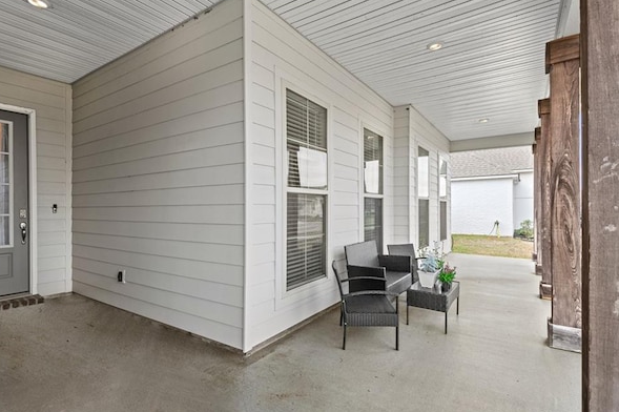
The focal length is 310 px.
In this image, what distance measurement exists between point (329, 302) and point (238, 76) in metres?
2.82

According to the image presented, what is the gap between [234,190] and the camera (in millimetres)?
2841

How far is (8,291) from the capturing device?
4233mm

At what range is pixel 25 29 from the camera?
3430 millimetres

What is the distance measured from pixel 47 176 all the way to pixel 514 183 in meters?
15.1

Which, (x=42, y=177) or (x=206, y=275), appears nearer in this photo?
(x=206, y=275)

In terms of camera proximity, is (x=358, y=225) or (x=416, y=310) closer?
(x=416, y=310)

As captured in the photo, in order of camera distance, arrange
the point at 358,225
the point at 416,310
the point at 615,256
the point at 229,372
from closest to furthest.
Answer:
the point at 615,256 < the point at 229,372 < the point at 416,310 < the point at 358,225

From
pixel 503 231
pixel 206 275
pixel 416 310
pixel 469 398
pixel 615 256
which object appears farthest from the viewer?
pixel 503 231

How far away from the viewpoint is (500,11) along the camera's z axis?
3.06 meters

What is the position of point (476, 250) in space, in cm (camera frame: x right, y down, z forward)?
(503, 135, 929)

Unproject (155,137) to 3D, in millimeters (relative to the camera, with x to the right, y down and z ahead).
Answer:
(-1716, -764, 3579)

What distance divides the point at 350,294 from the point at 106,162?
142 inches

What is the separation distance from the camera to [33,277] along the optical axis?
14.5ft

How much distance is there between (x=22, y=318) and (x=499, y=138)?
9.98 m

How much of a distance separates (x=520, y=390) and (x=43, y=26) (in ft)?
17.9

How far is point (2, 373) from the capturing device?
8.26ft

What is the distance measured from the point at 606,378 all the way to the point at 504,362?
1855 mm

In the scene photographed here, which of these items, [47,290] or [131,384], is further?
[47,290]

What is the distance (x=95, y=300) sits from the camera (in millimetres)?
4407

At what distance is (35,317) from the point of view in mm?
3748

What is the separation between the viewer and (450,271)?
356 centimetres

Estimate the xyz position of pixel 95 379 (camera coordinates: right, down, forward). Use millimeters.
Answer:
(-1632, 1330, 2425)
